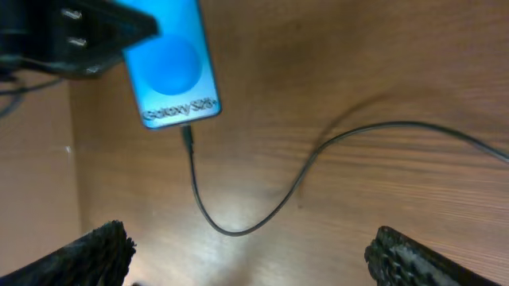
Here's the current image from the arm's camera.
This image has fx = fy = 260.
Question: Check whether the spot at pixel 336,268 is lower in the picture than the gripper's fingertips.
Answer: Yes.

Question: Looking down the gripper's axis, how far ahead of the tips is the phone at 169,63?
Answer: About 18.2cm.

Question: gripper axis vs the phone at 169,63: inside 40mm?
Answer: No.

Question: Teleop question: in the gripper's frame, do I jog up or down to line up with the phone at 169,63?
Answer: Up.

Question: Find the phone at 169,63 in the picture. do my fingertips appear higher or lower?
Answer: Lower.

